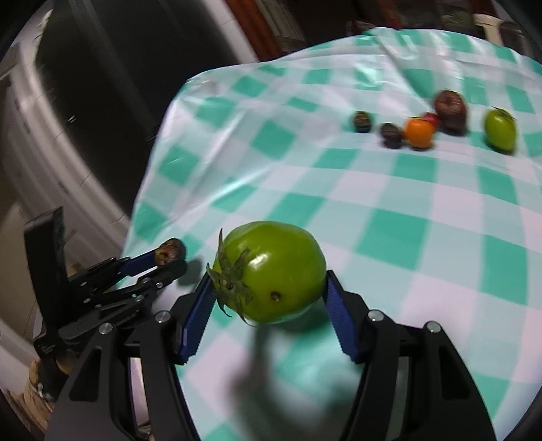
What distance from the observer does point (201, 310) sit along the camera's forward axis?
0.086 m

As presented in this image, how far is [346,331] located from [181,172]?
308 millimetres

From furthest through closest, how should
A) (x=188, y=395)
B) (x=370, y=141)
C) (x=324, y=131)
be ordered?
(x=324, y=131), (x=370, y=141), (x=188, y=395)

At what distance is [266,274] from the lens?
96 mm

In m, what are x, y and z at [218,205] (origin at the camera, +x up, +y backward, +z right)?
(0.021, -0.298, -0.075)

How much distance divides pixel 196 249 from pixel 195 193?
0.098 meters

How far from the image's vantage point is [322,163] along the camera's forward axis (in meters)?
0.271

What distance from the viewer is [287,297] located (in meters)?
0.096

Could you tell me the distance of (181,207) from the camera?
0.306 metres

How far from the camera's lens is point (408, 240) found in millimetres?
144

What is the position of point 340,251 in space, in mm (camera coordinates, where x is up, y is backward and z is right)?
(-26, -168, 58)

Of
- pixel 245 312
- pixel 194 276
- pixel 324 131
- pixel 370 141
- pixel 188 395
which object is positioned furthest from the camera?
pixel 324 131

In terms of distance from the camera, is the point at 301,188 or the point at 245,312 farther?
the point at 301,188

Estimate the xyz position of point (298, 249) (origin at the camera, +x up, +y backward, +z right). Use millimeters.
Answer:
(-14, -104, 14)

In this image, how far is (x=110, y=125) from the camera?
0.469 metres

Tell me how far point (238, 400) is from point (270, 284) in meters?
0.105

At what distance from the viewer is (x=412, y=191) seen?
174 millimetres

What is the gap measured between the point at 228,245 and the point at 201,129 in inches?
10.26

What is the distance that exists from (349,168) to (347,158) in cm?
2.6

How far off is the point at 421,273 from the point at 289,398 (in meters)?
0.127

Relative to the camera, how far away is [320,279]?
105 mm

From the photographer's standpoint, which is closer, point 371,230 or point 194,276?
point 371,230
